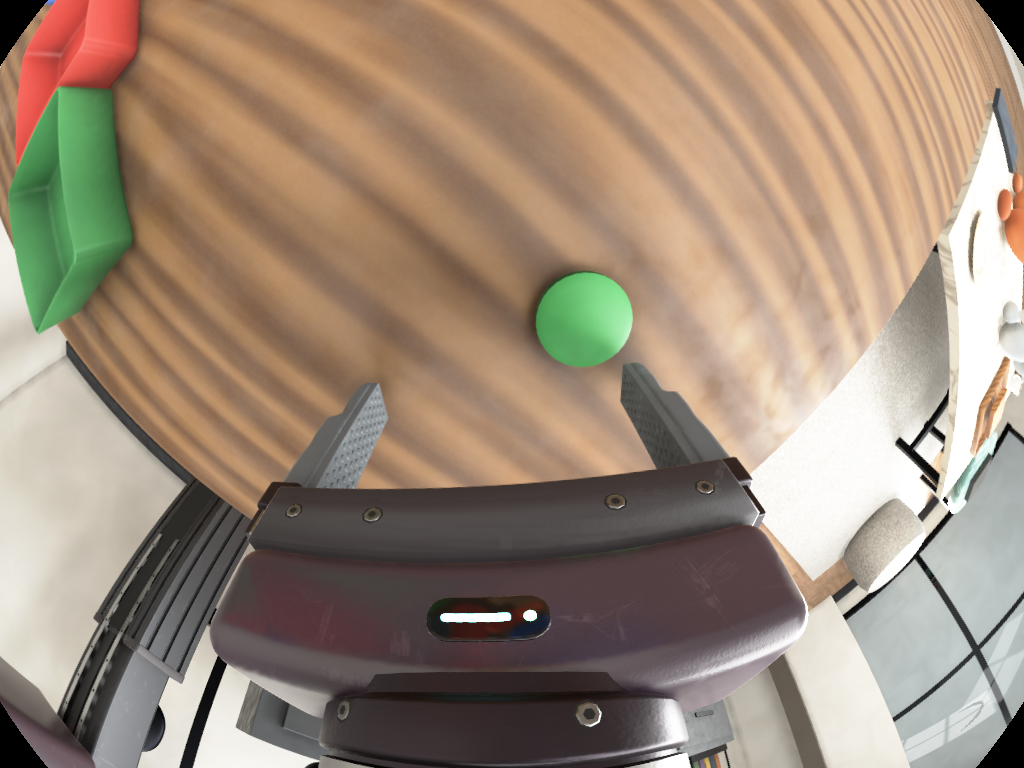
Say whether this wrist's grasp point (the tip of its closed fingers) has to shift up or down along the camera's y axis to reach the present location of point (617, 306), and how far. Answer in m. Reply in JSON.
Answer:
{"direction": "up", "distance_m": 0.037}

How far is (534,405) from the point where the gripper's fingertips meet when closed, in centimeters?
2.6

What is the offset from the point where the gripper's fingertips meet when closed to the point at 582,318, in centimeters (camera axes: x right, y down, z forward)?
(3.5, -3.2, -1.0)

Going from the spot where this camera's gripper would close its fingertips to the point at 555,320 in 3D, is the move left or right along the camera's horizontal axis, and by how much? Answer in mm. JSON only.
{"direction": "right", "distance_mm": 24}

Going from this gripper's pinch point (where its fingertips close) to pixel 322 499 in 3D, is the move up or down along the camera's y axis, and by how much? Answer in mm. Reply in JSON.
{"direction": "down", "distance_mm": 23}

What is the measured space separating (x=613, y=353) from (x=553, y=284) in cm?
4.3

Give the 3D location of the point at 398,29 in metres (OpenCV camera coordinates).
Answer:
(-0.049, -0.152, 0.097)

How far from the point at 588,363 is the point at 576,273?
42mm

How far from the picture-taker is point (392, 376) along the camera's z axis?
17.3 centimetres

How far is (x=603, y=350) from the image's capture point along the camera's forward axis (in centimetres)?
16.1

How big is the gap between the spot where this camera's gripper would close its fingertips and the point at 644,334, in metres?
0.074

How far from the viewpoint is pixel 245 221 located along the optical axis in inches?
5.22

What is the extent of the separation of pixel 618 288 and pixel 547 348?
0.041 meters

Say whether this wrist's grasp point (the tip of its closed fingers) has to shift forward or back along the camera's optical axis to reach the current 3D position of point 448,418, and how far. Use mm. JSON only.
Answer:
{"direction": "forward", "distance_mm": 21}

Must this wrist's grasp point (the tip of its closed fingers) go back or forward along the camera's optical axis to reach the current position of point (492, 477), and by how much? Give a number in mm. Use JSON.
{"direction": "forward", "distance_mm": 40}

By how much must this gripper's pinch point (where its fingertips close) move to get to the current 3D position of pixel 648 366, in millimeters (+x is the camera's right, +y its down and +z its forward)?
(73, -12, 10)

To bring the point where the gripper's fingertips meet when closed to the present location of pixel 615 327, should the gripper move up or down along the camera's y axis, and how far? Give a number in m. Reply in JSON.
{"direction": "up", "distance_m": 0.029}

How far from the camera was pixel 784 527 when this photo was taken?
4.777 feet

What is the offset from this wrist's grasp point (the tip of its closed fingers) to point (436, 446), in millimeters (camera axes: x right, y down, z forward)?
(-36, 30, 29)

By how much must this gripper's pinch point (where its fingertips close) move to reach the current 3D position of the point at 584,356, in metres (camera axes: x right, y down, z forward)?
(0.038, -0.016, -0.002)
